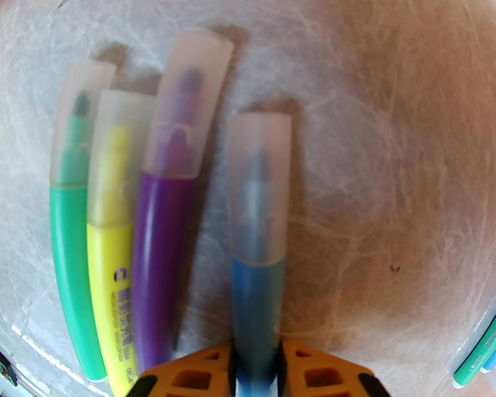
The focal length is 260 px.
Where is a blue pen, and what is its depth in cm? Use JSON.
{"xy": [259, 141], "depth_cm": 5.8}
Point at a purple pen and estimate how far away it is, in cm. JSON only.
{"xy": [198, 59], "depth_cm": 5.3}
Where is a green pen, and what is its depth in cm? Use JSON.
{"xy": [86, 79], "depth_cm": 5.2}
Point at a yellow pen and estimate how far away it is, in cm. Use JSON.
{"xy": [124, 113], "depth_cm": 5.5}
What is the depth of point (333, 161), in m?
0.068
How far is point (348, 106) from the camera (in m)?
0.063
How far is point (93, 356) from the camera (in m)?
0.078
